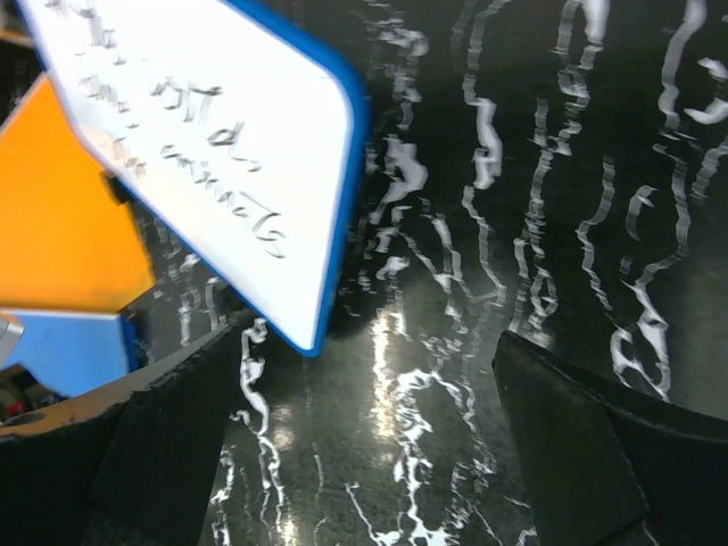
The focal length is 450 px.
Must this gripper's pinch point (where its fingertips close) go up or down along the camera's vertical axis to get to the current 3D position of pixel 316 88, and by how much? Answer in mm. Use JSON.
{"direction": "up", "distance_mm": 86}

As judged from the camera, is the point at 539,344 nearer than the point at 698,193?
No

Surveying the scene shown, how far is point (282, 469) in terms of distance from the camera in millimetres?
360

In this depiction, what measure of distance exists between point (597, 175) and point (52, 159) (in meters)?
0.498

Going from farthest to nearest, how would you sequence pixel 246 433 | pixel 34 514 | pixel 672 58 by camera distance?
1. pixel 246 433
2. pixel 672 58
3. pixel 34 514

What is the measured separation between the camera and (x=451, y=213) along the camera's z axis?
0.279 metres

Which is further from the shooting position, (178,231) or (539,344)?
(178,231)

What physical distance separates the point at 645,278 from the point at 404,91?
7.07 inches

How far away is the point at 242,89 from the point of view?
0.187 meters

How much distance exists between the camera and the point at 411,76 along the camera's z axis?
0.281 meters

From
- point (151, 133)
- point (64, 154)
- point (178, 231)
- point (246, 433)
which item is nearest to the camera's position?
point (151, 133)

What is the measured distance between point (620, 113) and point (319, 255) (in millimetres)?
175

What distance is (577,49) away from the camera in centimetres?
23.9

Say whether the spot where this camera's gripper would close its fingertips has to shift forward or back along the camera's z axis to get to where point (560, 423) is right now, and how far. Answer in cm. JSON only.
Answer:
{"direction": "back", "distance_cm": 5.5}

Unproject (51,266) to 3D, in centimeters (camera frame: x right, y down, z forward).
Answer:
(-33.8, -1.2, 47.0)

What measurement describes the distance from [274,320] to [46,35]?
0.254 meters

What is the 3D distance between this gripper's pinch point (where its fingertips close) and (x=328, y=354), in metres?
0.186

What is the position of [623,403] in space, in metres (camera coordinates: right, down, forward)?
(0.047, 0.023, 0.081)

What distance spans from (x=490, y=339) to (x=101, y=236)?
378 mm

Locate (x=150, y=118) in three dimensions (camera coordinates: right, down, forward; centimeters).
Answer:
(-13.1, -9.6, 26.6)

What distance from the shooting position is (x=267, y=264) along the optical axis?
26.7 centimetres

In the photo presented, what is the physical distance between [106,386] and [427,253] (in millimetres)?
218

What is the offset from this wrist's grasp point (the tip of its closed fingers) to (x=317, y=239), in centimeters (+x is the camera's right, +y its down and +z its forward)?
(-2.3, -3.8, 6.5)

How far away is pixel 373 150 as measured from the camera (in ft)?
0.977

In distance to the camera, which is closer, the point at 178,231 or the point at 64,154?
the point at 178,231

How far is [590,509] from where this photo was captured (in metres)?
0.080

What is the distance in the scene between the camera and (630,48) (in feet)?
0.748
